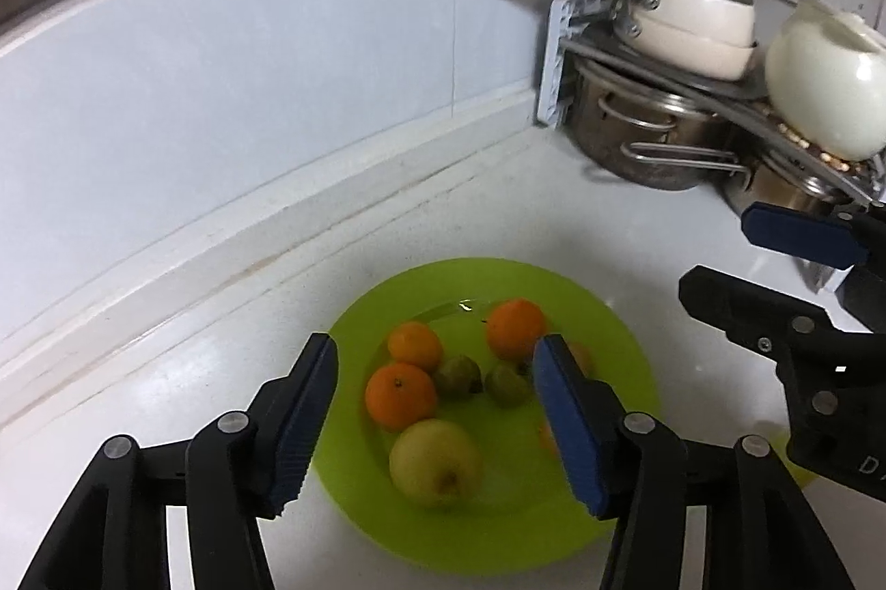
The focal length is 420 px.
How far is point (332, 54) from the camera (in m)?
0.296
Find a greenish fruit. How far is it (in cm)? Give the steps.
Pixel: (458, 376)
Edge pixels: (435, 382), (480, 372)
Span in pixels = √((480 - 435)² + (382 - 372)²) = 46 px
Real span ≈ 2.7 cm
Depth = focal length × real span / span in pixels = 420 × 2.7 / 46 = 24.7 cm
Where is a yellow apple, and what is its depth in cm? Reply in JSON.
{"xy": [436, 463], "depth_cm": 17.9}
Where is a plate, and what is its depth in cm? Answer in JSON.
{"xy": [543, 528], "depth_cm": 18.0}
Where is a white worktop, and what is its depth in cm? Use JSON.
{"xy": [496, 216], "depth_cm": 38.4}
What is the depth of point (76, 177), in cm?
20.1
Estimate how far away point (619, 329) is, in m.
0.268
